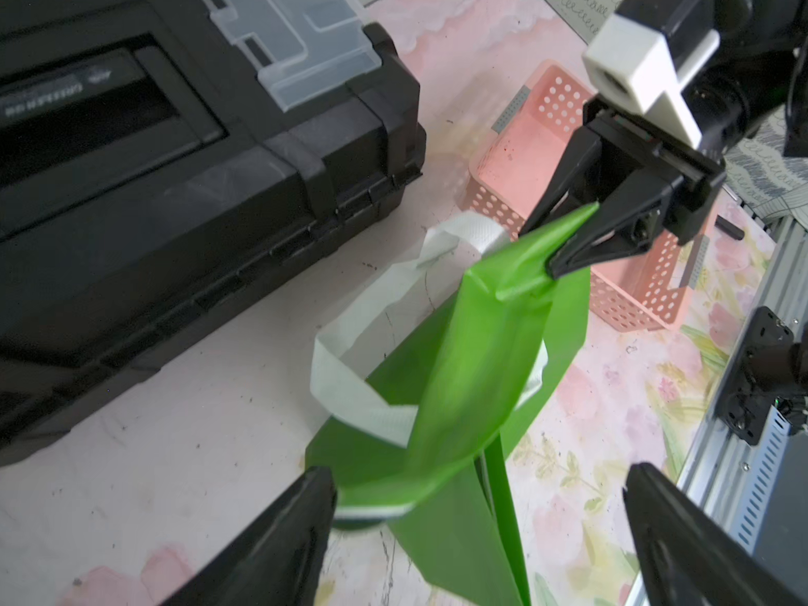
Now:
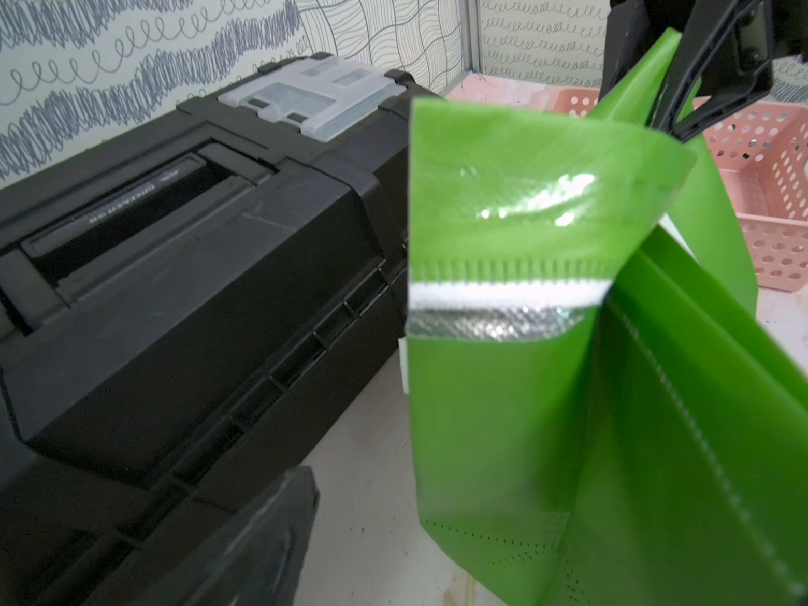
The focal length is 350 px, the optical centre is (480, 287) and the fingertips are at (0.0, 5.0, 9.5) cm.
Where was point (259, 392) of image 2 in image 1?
[180, 311]
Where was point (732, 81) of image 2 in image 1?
[627, 237]
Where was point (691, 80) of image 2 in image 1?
[592, 240]
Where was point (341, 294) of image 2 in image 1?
[266, 243]
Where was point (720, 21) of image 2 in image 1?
[625, 215]
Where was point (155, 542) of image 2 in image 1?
[82, 401]
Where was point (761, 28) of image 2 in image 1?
[653, 222]
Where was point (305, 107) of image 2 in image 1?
[267, 34]
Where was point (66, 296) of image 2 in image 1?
[2, 221]
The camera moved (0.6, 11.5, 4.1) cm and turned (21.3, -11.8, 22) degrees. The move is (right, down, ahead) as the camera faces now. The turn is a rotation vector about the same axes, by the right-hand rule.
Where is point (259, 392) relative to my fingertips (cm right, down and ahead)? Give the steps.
Same point in image 1: (180, 311)
Lens distortion: small
Without the rotation = (180, 311) rotated by (-21.3, 11.8, -22) degrees = (307, 539)
Parallax in y = 539 - 392 = 147 px
Pixels from centre = 539 - 287 = 252 px
Depth = (focal length * move down - pixels from centre * move ahead) / parallax = (350 * 11.5 - 252 * 4.1) / 147 = (4025 - 1033.2) / 147 = 2991.8 / 147 = 20.4 cm
Right of the camera ~ -12.9 cm
Down from the camera ~ 5.7 cm
From the fingertips = (right, down, depth) - fingertips = (-12.9, 5.7, 20.4) - (0.0, 5.0, 9.5) = (-12.9, 0.7, 10.9) cm
Between the fingers? no
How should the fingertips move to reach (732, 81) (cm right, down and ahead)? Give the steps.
Same point in image 1: (627, 237)
Lens distortion: small
Without the rotation = (627, 237) rotated by (-21.3, 11.8, -22) degrees = (709, 295)
Parallax in y = 295 - 81 = 214 px
Pixels from centre = 295 - 287 = 8 px
Depth = (focal length * move down - pixels from centre * move ahead) / parallax = (350 * 11.5 - 8 * 4.1) / 214 = (4025 - 32.8) / 214 = 3992.2 / 214 = 18.7 cm
Right of the camera ~ 13.6 cm
Down from the camera ~ -10.4 cm
From the fingertips = (right, down, depth) - fingertips = (13.6, -10.4, 18.7) - (0.0, 5.0, 9.5) = (13.6, -15.4, 9.2) cm
Between the fingers? no
